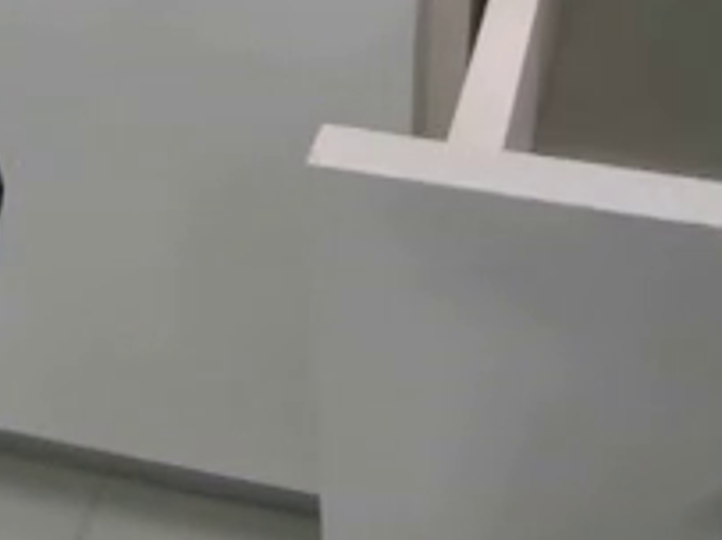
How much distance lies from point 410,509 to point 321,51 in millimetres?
193

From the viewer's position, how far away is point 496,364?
0.333 metres

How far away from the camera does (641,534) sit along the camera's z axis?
37.8 cm

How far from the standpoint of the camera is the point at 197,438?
2.178ft

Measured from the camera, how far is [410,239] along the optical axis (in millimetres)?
305

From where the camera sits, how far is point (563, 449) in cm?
35.4

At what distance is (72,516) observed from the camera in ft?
2.645

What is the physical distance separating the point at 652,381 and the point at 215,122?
259 mm

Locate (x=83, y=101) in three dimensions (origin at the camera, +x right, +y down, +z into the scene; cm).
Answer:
(-12.6, -7.6, 52.6)

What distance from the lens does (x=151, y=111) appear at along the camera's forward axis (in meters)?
0.522

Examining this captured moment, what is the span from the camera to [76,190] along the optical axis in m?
0.563

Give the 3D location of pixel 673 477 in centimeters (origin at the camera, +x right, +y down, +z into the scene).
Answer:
(9.4, 6.3, 35.2)

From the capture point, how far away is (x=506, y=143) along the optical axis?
0.369 meters

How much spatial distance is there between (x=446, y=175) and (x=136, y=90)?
26.1 centimetres

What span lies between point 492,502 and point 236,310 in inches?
9.44

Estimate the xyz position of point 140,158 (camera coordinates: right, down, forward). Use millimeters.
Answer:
(-102, -52, 540)

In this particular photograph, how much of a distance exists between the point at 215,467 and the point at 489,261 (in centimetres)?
40.6
